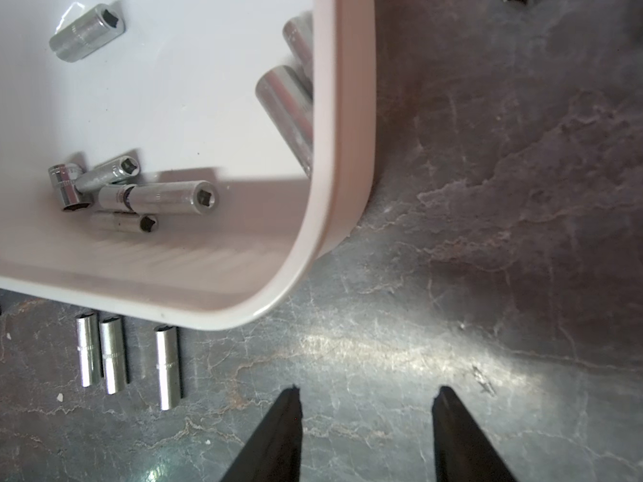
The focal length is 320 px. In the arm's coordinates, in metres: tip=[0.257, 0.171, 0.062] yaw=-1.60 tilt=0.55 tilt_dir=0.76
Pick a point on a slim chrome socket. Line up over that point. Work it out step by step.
Slim chrome socket: pixel (168, 351)
Going straight down, the gripper lands at: (412, 338)
Offset right in the image ≈ -0.147 m
Offset up in the image ≈ -0.028 m
Image right, in the arm's axes = (cos(yaw), sin(yaw)) = (cos(-1.60), sin(-1.60)) = (-0.029, -1.000)
Image up, in the arm's axes = (-sin(yaw), cos(yaw)) = (1.000, -0.029)
Move = offset right · image right + offset up · image up = -0.147 · (-0.029, -1.000) + (-0.028) · (1.000, -0.029) = (-0.024, 0.148) m
New position = tip + move = (0.257, 0.171) + (-0.024, 0.148) = (0.233, 0.319) m
Length of the move = √((-0.024)² + 0.148²) = 0.150 m
Lined up already (within 0.02 m)? 0.150 ≥ 0.02, so no
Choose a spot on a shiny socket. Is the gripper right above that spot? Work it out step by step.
Shiny socket: pixel (97, 27)
Going straight down, the gripper lands at: (412, 338)
Offset right in the image ≈ -0.186 m
Offset up in the image ≈ 0.151 m
Image right, in the arm's axes = (cos(yaw), sin(yaw)) = (cos(-1.60), sin(-1.60)) = (-0.029, -1.000)
Image up, in the arm's axes = (-sin(yaw), cos(yaw)) = (1.000, -0.029)
Move = offset right · image right + offset up · image up = -0.186 · (-0.029, -1.000) + 0.151 · (1.000, -0.029) = (0.156, 0.182) m
New position = tip + move = (0.257, 0.171) + (0.156, 0.182) = (0.413, 0.353) m
Length of the move = √(0.156² + 0.182²) = 0.240 m
Lined up (within 0.02 m)? 0.240 ≥ 0.02, so no
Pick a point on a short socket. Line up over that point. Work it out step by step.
Short socket: pixel (62, 173)
Going straight down, the gripper lands at: (412, 338)
Offset right in the image ≈ -0.225 m
Offset up in the image ≈ 0.071 m
Image right, in the arm's axes = (cos(yaw), sin(yaw)) = (cos(-1.60), sin(-1.60)) = (-0.029, -1.000)
Image up, in the arm's axes = (-sin(yaw), cos(yaw)) = (1.000, -0.029)
Move = offset right · image right + offset up · image up = -0.225 · (-0.029, -1.000) + 0.071 · (1.000, -0.029) = (0.078, 0.223) m
New position = tip + move = (0.257, 0.171) + (0.078, 0.223) = (0.335, 0.394) m
Length of the move = √(0.078² + 0.223²) = 0.236 m
Lined up already (within 0.02 m)? 0.236 ≥ 0.02, so no
